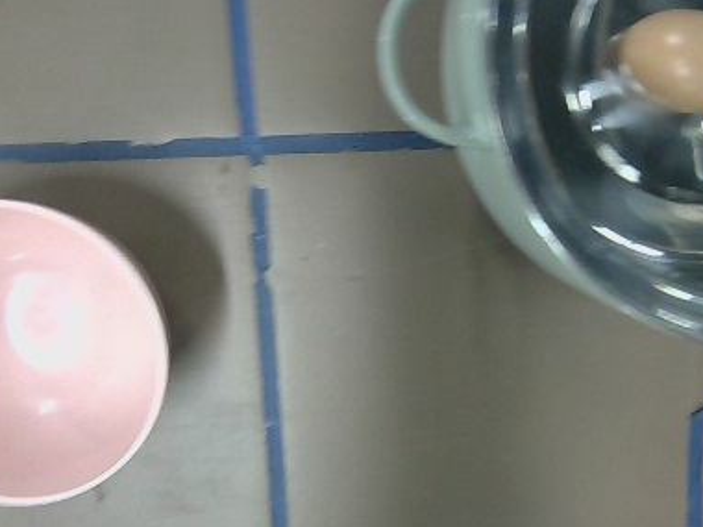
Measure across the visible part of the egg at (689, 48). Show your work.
Physical span ≈ 4.3 cm
Opposite edges: (689, 10), (689, 113)
Span in pixels = 113 - 10 = 103 px
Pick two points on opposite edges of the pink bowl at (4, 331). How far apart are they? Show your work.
Physical span ≈ 14.6 cm
Opposite edges: (6, 200), (6, 503)
Span in pixels = 503 - 200 = 303 px
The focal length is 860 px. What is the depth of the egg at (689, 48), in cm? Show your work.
Distance from the camera = focal length · physical span / span in pixels = 860 · 4.3 / 103 = 35.9 cm
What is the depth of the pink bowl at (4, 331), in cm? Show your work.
Distance from the camera = focal length · physical span / span in pixels = 860 · 14.6 / 303 = 41.4 cm
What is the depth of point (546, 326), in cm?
46.9
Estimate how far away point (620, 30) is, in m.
0.391
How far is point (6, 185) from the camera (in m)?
0.452
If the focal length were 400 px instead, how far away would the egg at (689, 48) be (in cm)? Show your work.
Distance from the camera = focal length · physical span / span in pixels = 400 · 4.3 / 103 = 16.7 cm
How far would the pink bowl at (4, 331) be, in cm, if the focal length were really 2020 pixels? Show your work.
Distance from the camera = focal length · physical span / span in pixels = 2020 · 14.6 / 303 = 97.3 cm
